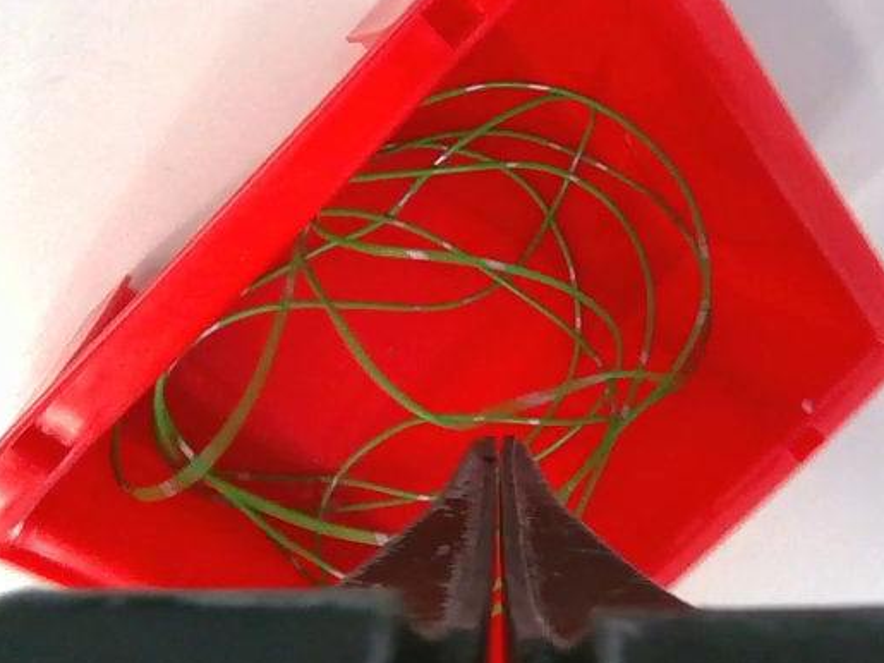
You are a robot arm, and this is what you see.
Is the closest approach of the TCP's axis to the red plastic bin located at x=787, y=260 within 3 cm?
no

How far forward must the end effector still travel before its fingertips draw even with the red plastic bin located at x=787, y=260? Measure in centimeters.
3.6 cm

